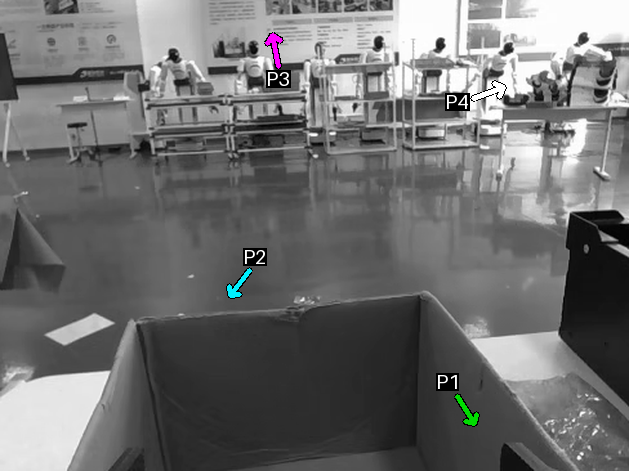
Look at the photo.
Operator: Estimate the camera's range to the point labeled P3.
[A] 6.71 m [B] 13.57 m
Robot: A
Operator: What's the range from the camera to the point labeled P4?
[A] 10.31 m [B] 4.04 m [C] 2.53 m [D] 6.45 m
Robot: D
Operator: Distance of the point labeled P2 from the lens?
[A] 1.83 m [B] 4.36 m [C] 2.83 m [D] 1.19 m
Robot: C
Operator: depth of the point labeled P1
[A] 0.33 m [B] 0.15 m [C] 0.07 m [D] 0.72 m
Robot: A
